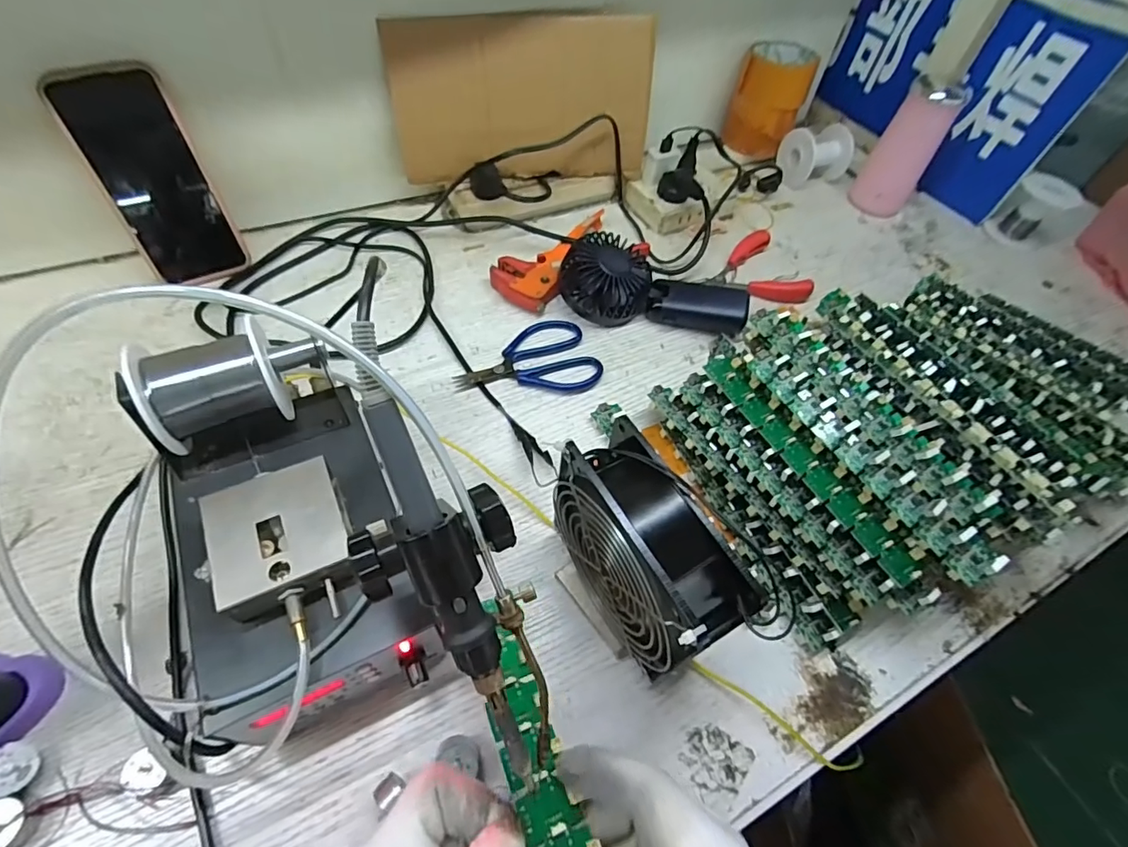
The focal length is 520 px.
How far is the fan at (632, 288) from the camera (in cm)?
50.9
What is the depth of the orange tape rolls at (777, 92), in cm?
67.0
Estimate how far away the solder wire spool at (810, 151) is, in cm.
66.3
